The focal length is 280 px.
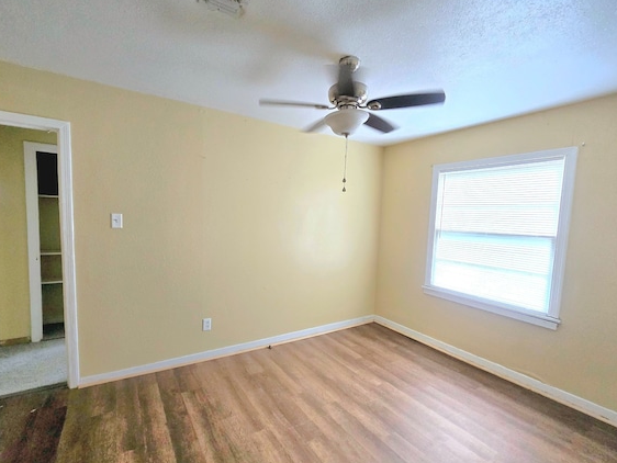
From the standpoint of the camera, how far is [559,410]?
232 cm

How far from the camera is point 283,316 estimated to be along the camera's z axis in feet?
10.9

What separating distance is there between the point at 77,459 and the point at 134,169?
6.73 feet

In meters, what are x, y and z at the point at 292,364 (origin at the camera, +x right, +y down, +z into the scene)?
(-0.17, 1.35, 2.81)

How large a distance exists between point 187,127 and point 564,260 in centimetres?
348

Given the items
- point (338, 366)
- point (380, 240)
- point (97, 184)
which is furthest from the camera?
point (380, 240)

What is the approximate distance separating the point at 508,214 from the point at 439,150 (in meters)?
1.04

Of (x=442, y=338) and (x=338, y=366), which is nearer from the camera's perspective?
(x=338, y=366)

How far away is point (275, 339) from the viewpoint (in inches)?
129

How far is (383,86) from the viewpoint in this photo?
224 centimetres

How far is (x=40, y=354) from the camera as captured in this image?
2.69m

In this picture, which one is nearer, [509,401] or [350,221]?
[509,401]

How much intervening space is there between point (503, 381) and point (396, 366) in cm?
95

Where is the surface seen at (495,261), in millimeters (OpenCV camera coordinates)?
(1863, 310, 2925)

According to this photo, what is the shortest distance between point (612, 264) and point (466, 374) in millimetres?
1478

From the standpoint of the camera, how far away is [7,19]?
4.84 ft

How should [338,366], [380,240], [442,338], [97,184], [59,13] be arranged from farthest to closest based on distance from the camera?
1. [380,240]
2. [442,338]
3. [338,366]
4. [97,184]
5. [59,13]

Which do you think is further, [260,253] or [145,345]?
[260,253]

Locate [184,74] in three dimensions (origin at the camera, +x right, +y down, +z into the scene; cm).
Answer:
(-90, -114, 205)

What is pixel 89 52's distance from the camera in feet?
5.87

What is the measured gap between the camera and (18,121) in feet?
6.45

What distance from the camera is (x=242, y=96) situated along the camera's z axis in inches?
95.2

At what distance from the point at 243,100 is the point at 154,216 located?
1305 millimetres
